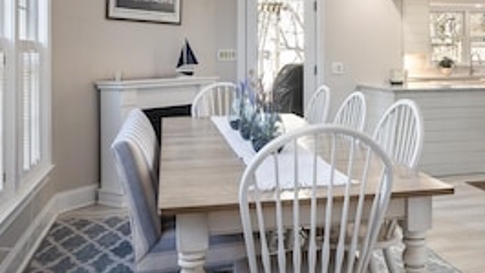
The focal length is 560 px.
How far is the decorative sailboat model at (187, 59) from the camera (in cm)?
541.8
